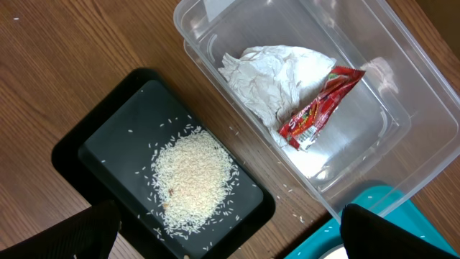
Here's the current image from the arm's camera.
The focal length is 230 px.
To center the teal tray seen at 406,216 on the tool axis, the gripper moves 27.4 centimeters to the right and 20.7 centimeters down.
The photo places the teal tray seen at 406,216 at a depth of 36.0 centimeters.
